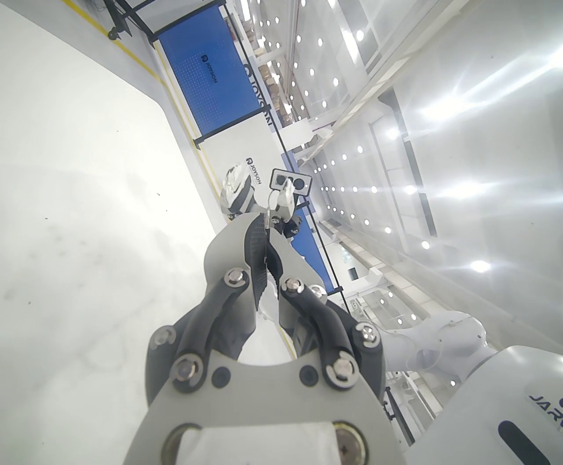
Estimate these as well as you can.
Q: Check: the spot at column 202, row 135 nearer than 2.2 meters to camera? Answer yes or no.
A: no
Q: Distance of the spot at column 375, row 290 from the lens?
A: The scene depth at the spot at column 375, row 290 is 6.54 meters.
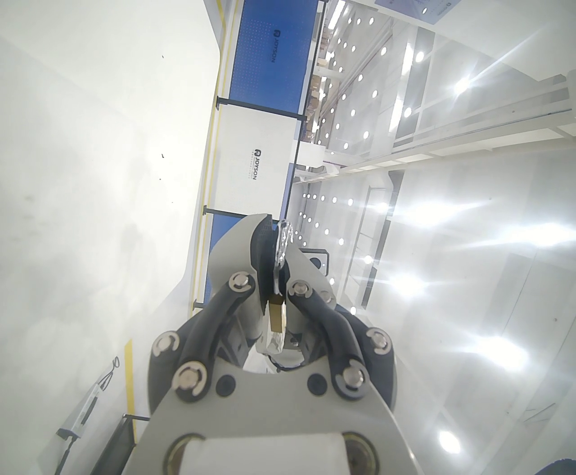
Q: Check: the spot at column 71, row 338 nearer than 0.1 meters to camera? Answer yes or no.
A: no
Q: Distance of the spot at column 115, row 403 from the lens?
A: The scene depth at the spot at column 115, row 403 is 1.44 meters.
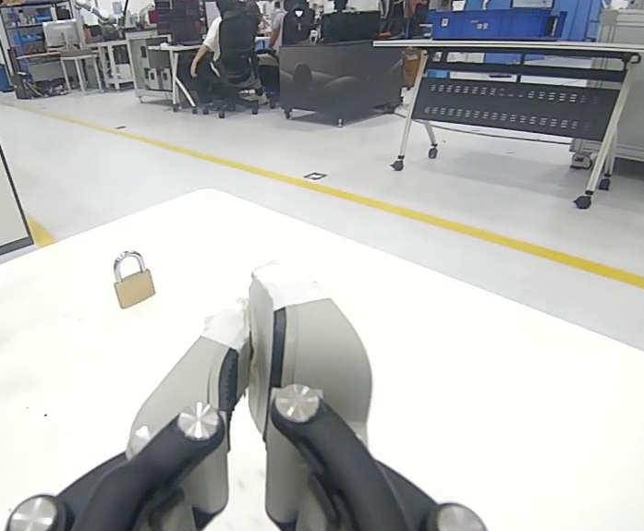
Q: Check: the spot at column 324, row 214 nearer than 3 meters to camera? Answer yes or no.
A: yes
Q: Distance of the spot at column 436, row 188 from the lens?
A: The scene depth at the spot at column 436, row 188 is 2.75 meters.
